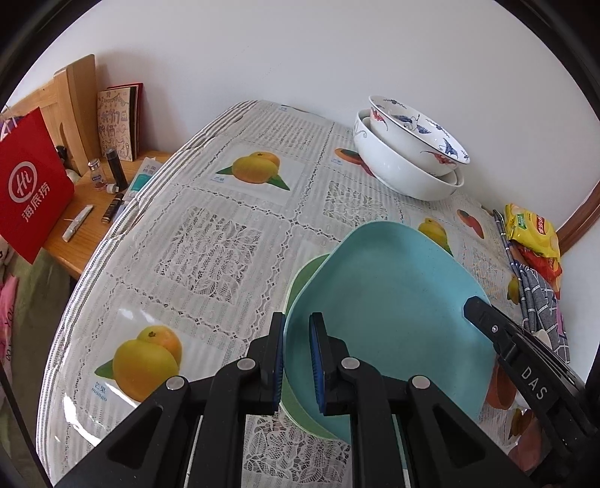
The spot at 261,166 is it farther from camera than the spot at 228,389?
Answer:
yep
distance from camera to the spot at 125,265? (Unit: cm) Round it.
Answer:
17 centimeters
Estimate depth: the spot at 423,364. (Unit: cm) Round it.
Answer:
13 centimeters
